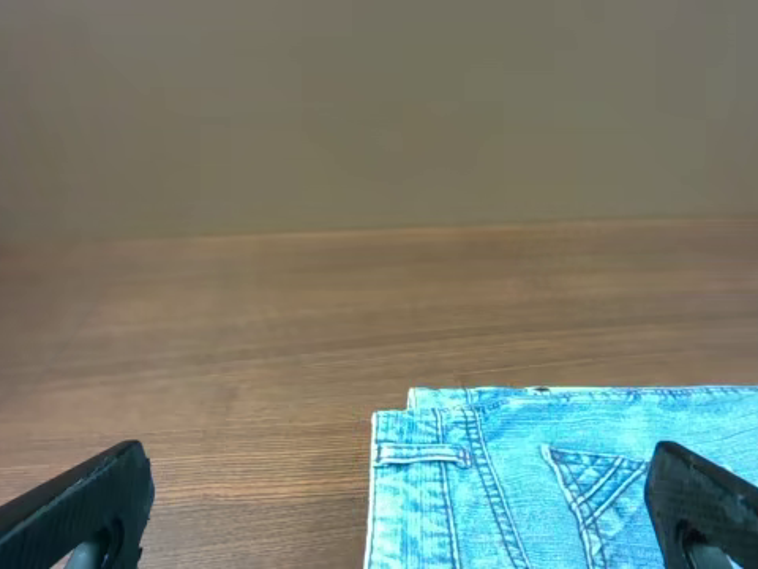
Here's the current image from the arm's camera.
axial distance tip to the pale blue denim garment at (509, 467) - 0.13 m
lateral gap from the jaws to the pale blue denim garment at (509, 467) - 0.06 m to the right
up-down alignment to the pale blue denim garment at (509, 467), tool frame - 0.14 m down
